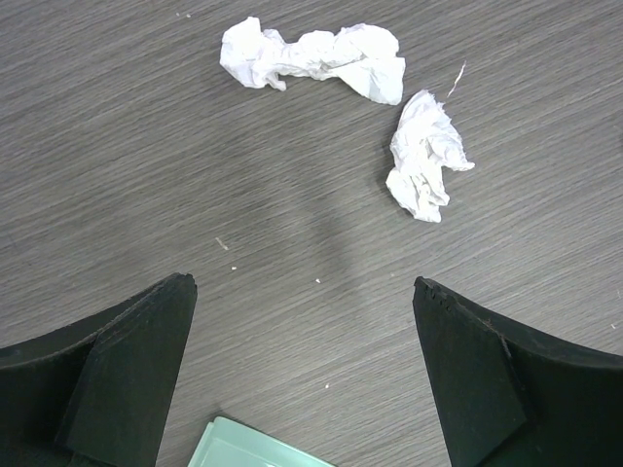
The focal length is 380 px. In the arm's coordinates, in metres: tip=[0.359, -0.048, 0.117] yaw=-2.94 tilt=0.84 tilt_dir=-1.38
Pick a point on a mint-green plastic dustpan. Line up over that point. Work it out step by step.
Mint-green plastic dustpan: at (228, 445)
Spot straight below the gripper: (302, 257)
Error right in the image ≈ -0.051 m
Error up in the image ≈ -0.127 m
Image right, in the arm's axes = (cos(yaw), sin(yaw)) = (cos(-2.94), sin(-2.94)) = (-0.980, -0.200)
Image up, in the arm's axes = (-sin(yaw), cos(yaw)) = (0.200, -0.980)
Move = error right × image right + error up × image up = -0.051 × (-0.980, -0.200) + (-0.127) × (0.200, -0.980) = (0.025, 0.135) m
New position = tip + move = (0.359, -0.048) + (0.025, 0.135) = (0.384, 0.087) m
Length of the move = √(0.025² + 0.135²) = 0.137 m
Lined up already (within 0.02 m)? 0.137 ≥ 0.02, so no
